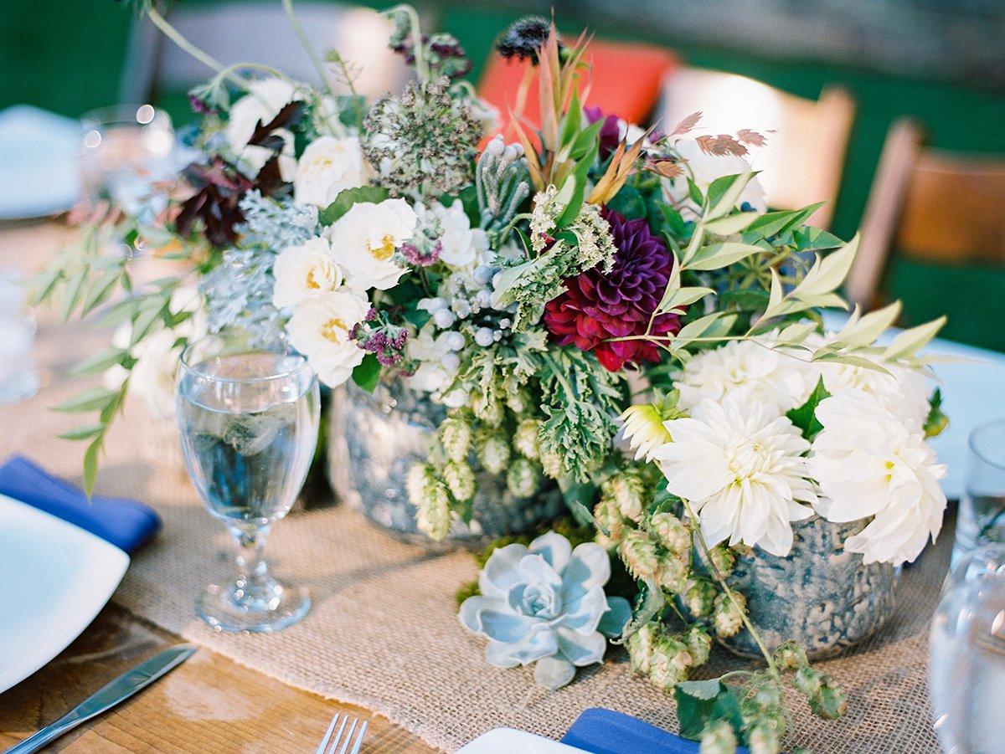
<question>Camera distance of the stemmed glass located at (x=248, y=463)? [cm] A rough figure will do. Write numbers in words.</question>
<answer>Eighty centimetres.</answer>
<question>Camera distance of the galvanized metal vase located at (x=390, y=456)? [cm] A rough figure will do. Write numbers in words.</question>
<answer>Eighty-seven centimetres.</answer>
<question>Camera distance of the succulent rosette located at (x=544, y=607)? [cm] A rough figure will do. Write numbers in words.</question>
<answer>Eighty centimetres.</answer>
